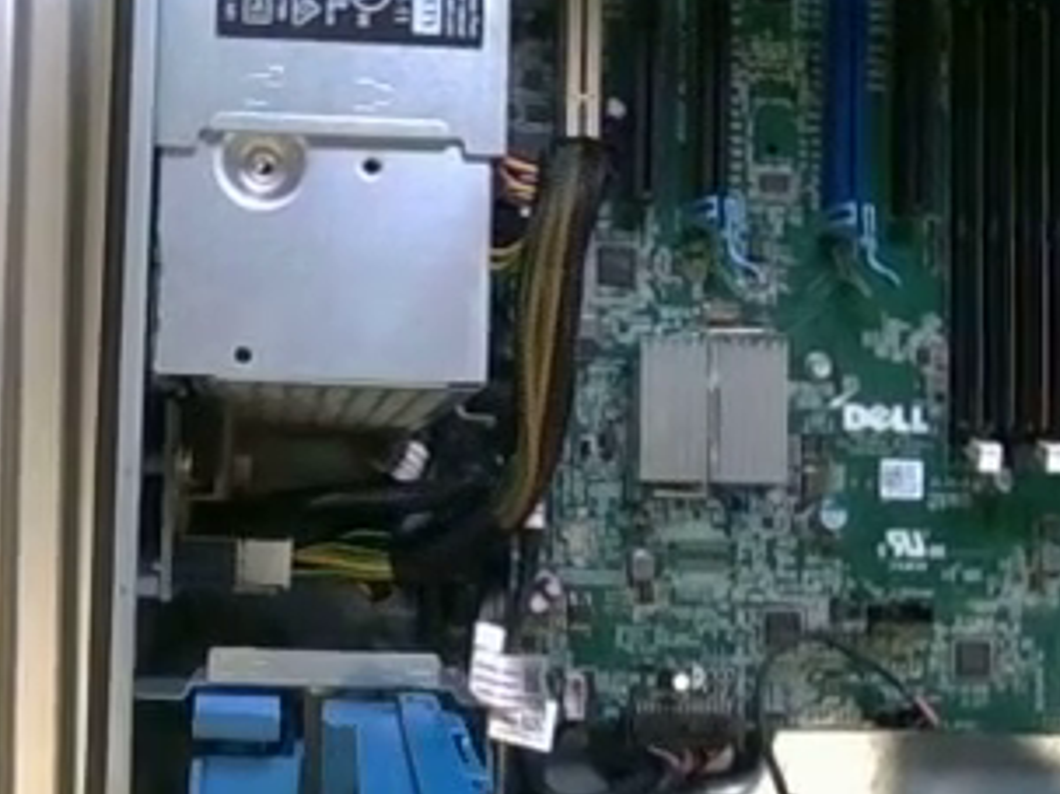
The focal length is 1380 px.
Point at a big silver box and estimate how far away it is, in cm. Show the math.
Pixel: (320, 285)
Edges: (159, 11), (506, 17)
Apparent size = sqrt((506 - 159)^2 + (17 - 11)^2) = 347 px
True size: about 6.6 cm
Distance from the camera = focal length * true size / apparent size = 1380 * 6.6 / 347 = 26.2 cm
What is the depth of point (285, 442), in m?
0.40
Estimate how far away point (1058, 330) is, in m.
0.42
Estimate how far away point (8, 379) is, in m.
0.42
